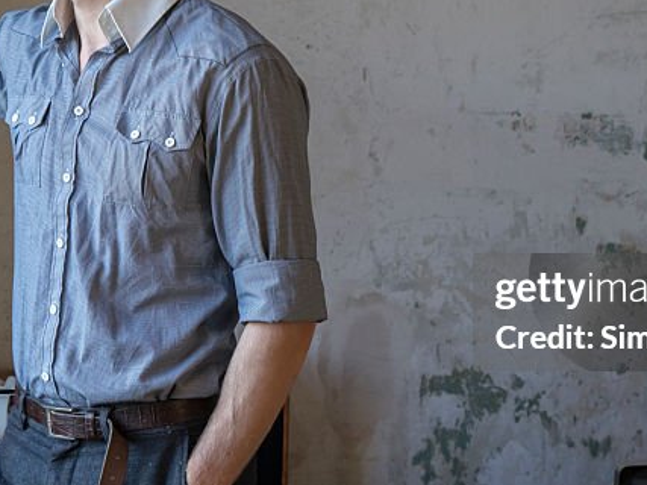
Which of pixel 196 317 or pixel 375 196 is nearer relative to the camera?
pixel 196 317

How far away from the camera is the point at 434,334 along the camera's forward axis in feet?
11.5

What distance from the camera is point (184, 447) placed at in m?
1.91

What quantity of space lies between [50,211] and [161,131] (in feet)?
0.66

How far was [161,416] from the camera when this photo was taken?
1.90 metres

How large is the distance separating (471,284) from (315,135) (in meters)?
0.56

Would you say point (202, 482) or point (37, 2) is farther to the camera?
point (37, 2)

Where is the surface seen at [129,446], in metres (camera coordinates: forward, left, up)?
(1.89, 0.26, -0.28)

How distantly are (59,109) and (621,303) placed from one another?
2.03 meters

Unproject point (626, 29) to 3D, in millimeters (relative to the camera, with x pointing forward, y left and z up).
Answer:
(3467, -771, 541)

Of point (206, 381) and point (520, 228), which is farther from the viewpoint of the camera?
point (520, 228)

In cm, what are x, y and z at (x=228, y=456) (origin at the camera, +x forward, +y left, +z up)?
(189, 13, -29)

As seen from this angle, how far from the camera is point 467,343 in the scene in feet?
11.6

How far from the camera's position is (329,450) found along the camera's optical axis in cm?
350

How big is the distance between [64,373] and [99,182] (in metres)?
0.27

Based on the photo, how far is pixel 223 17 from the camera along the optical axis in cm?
194

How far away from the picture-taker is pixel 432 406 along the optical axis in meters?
3.53

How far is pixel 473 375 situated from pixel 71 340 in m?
1.80

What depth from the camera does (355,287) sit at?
344 centimetres

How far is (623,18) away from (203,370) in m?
1.94

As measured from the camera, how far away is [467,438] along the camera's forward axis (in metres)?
3.56
